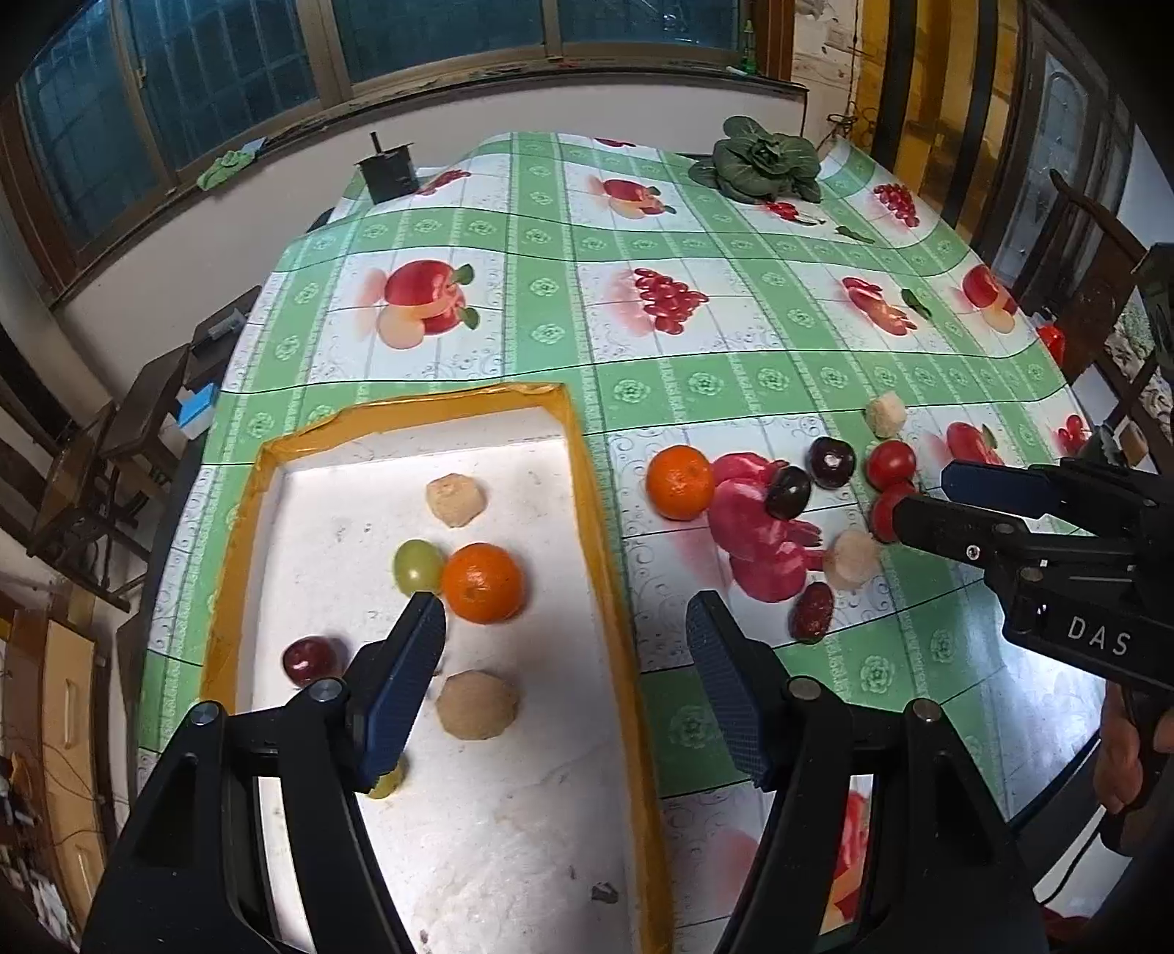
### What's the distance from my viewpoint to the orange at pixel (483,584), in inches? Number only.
7.1

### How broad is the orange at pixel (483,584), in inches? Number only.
1.4

